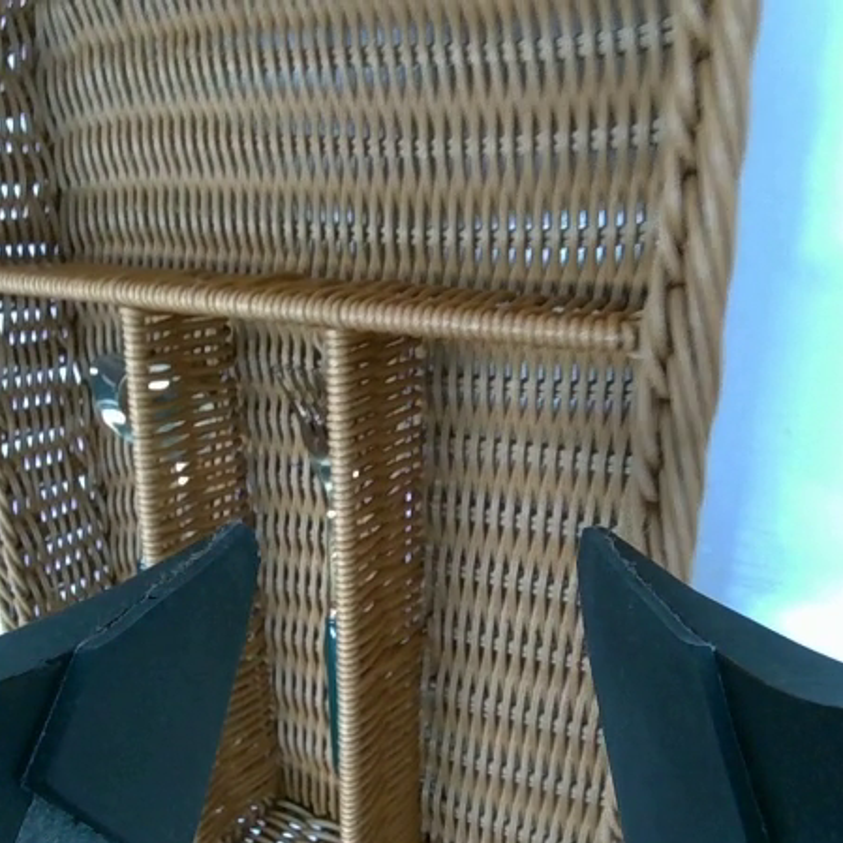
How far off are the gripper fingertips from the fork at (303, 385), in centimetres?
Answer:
Approximately 14.5 cm.
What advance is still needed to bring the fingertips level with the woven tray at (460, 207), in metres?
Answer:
Approximately 0.129 m.
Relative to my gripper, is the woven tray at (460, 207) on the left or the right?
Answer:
Right.
